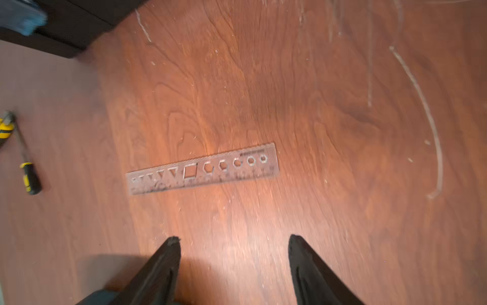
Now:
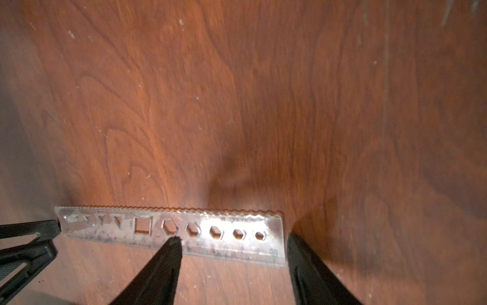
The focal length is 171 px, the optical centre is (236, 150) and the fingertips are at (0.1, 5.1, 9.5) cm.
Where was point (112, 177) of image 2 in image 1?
[170, 143]
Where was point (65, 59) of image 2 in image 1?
[146, 76]
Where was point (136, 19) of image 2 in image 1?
[192, 52]
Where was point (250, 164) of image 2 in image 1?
[254, 117]
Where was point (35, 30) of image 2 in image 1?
[129, 63]
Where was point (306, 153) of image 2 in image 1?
[282, 106]
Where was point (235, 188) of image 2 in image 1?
[247, 133]
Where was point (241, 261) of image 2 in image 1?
[253, 179]
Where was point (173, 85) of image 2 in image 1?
[212, 82]
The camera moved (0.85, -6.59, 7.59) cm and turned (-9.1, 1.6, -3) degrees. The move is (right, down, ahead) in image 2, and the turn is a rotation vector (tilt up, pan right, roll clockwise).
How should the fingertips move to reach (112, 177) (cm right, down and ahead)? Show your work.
Same point in image 1: (170, 143)
Lens distortion: small
Corrected for the turn = (170, 143) rotated by (9.1, -1.6, 3) degrees = (164, 111)
Parallax in y = 111 − 177 = -66 px
Pixels from centre = 111 − 150 = -39 px
Depth = (focal length × move down − pixels from centre × move ahead) / parallax = (171 × (-6.59) − (-39) × 7.59) / (-66) = (-1126.89 − (-296.01)) / (-66) = -830.88 / (-66) = 12.6 cm
Right of the camera ≈ -9.2 cm
Down from the camera ≈ 1.8 cm
Offset = (right, down, depth) − fingertips = (-9.2, 1.8, 12.6) − (0.1, 5.1, 9.5) = (-9.3, -3.3, 3.1) cm
Between the fingers? no
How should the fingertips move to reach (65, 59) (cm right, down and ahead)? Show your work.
Same point in image 1: (146, 76)
Lens distortion: small
Corrected for the turn = (146, 76) rotated by (9.1, -1.6, 3) degrees = (136, 34)
Parallax in x = 136 − 65 = 71 px
Pixels from centre = 136 − 236 = -100 px
Depth = (focal length × move right − pixels from centre × move ahead) / parallax = (171 × 0.85 − (-100) × 7.59) / 71 = (145.35 − (-759)) / 71 = 904.35 / 71 = 12.7 cm
Right of the camera ≈ -12.8 cm
Down from the camera ≈ -6.3 cm
Offset = (right, down, depth) − fingertips = (-12.8, -6.3, 12.7) − (0.1, 5.1, 9.5) = (-12.9, -11.4, 3.2) cm
Between the fingers? no
